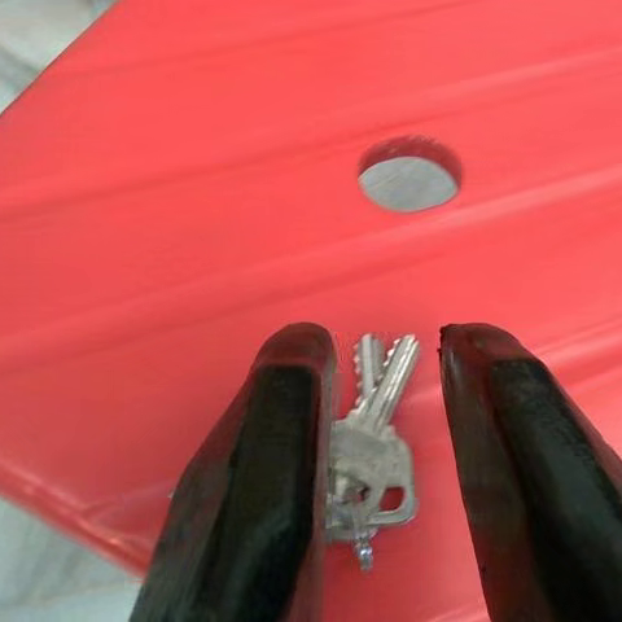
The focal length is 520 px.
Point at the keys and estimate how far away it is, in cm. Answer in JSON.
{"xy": [373, 434], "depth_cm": 10.8}
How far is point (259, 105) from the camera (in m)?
0.160
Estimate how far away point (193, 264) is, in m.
0.142
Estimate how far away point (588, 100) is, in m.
0.167
